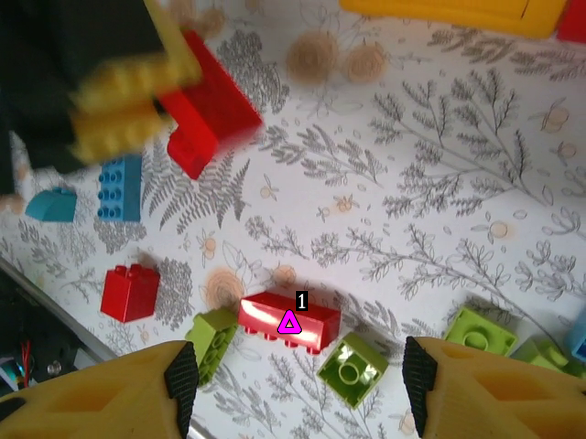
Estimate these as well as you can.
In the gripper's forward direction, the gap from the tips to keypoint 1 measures 11.1 centimeters.
